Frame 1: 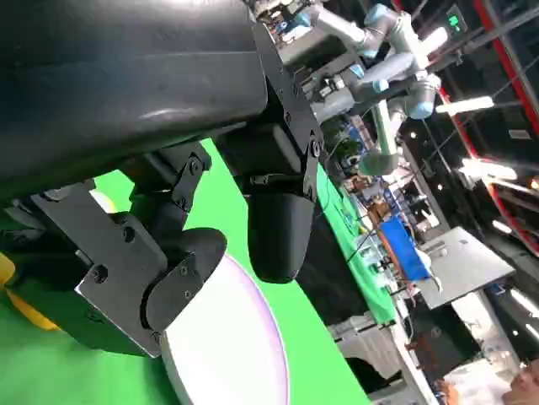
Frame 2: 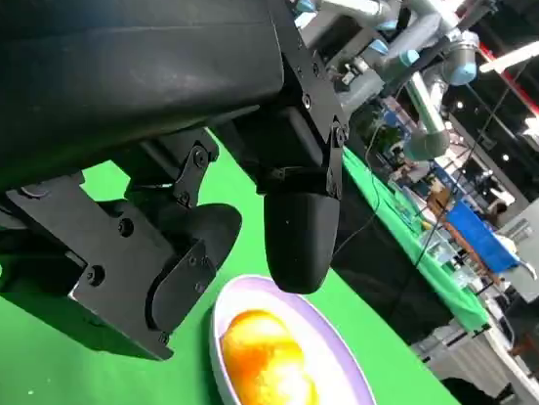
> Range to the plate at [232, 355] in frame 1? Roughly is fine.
The camera sees the plate at [232, 355] in frame 1 at a depth of 336 mm.
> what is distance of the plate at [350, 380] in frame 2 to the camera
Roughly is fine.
The plate at [350, 380] in frame 2 is at a depth of 381 mm.
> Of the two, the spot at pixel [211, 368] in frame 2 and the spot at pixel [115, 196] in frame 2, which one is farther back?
Out of the spot at pixel [211, 368] in frame 2 and the spot at pixel [115, 196] in frame 2, the one further from the camera is the spot at pixel [115, 196] in frame 2.
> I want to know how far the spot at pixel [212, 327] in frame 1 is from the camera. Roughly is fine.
Measured from the camera, the spot at pixel [212, 327] in frame 1 is 331 mm away.
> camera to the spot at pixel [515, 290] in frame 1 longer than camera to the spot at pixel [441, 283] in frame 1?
yes
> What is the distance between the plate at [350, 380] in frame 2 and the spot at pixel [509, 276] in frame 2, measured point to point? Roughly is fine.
Measured point to point, the plate at [350, 380] in frame 2 and the spot at pixel [509, 276] in frame 2 are 1229 mm apart.
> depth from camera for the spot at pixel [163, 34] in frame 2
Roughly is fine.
The spot at pixel [163, 34] in frame 2 has a depth from the camera of 65 mm.
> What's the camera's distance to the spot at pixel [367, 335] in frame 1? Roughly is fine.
The scene depth at the spot at pixel [367, 335] in frame 1 is 1081 mm.
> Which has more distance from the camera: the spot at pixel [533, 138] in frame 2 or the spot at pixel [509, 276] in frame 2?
Between the spot at pixel [509, 276] in frame 2 and the spot at pixel [533, 138] in frame 2, the more distant from the lens is the spot at pixel [533, 138] in frame 2.
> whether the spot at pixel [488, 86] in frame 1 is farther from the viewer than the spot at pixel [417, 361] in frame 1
yes
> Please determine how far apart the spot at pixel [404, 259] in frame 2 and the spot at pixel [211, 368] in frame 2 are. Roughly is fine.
Measured in 3D, the distance from the spot at pixel [404, 259] in frame 2 to the spot at pixel [211, 368] in frame 2 is 860 mm.
